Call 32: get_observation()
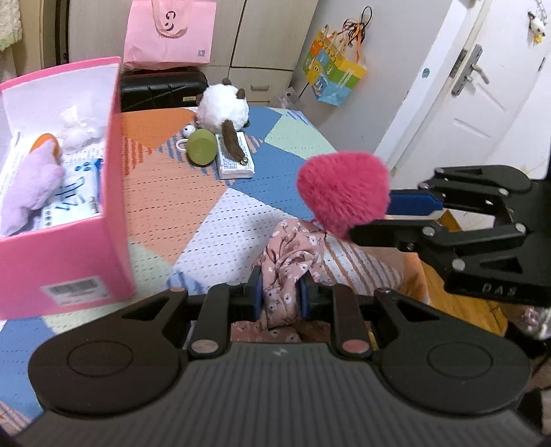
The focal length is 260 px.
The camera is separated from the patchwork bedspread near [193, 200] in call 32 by 275mm.
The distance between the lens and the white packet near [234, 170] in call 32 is 298mm.
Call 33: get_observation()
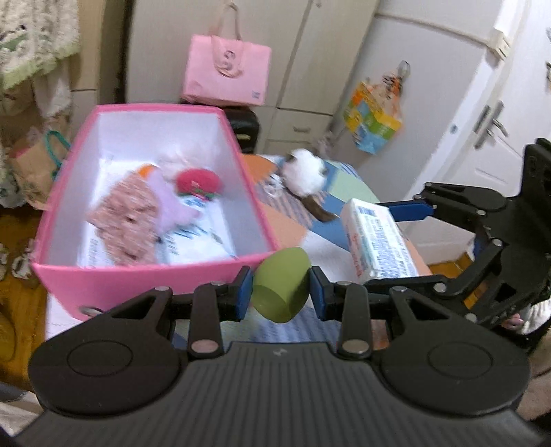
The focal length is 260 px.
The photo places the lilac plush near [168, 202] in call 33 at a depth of 273mm.
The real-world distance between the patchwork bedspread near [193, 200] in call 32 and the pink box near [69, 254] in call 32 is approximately 174mm.
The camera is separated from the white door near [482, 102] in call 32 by 737mm.
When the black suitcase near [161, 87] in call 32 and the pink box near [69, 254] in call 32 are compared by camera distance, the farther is the black suitcase.
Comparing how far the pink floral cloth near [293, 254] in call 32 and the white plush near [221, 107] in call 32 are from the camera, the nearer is the pink floral cloth.
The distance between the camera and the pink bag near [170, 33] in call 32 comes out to 665mm.
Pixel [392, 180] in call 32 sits 958mm from the camera.
